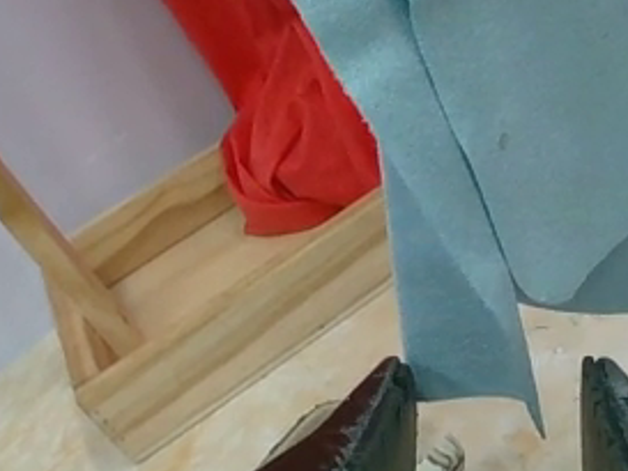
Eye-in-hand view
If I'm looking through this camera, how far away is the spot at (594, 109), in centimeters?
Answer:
That's 14.4 centimeters.
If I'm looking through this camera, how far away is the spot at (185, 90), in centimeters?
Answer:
That's 73.2 centimeters.
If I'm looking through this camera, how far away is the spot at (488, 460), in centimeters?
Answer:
That's 38.2 centimeters.
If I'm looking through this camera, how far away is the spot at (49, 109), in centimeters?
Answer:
That's 69.3 centimeters.
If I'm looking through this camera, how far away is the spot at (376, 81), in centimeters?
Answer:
That's 11.8 centimeters.
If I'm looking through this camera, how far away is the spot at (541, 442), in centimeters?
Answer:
That's 37.5 centimeters.
